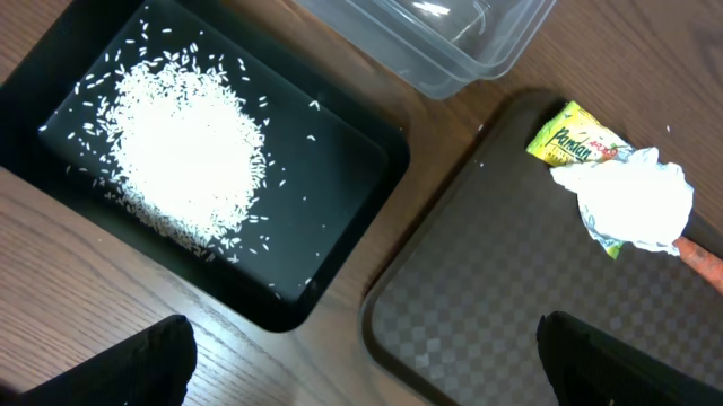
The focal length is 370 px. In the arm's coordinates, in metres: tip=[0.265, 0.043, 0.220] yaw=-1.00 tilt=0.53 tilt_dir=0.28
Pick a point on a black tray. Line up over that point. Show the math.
Black tray: pixel (342, 169)
Going straight down, the gripper lands at: (319, 253)
Error right in the picture ≈ 0.019 m
Error up in the picture ≈ 0.074 m
Picture right, in the arm's axes = (cos(yaw), sin(yaw)) = (cos(-1.00), sin(-1.00)) = (0.540, -0.841)
Picture up, in the arm's axes = (-sin(yaw), cos(yaw)) = (0.841, 0.540)
Move = error right × picture right + error up × picture up = 0.019 × (0.540, -0.841) + 0.074 × (0.841, 0.540) = (0.072, 0.024) m
Goal = tip + move = (0.265, 0.043) + (0.072, 0.024) = (0.337, 0.067) m
Distance to move = √(0.072² + 0.024²) = 0.076 m
Already lined up (within 0.02 m)? 0.076 ≥ 0.02, so no
